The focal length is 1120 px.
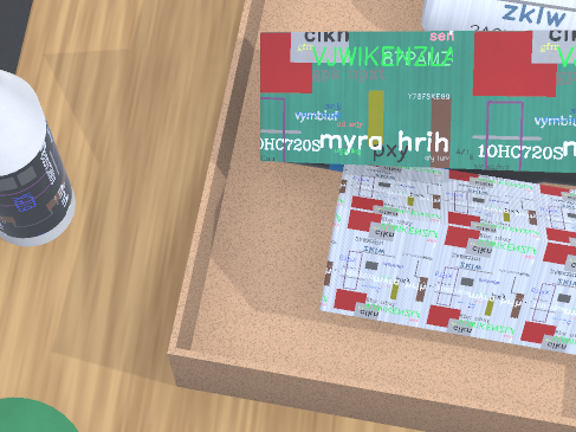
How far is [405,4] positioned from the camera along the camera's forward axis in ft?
2.662

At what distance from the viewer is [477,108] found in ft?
1.986

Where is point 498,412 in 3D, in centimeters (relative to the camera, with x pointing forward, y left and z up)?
(62.4, -11.6, -10.9)

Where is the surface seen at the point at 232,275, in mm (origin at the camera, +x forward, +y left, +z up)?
(729, 36, -38)

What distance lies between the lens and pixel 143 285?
72.8 cm

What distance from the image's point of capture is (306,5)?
2.656ft

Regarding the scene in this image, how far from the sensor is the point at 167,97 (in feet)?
2.565

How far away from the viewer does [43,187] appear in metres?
0.675

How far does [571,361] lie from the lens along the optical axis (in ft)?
2.332

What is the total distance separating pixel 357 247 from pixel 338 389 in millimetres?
82

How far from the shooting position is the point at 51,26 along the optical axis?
0.803 meters

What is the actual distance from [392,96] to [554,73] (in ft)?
0.284

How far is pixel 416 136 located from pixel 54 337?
26.8 centimetres

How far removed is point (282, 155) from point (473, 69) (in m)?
0.119
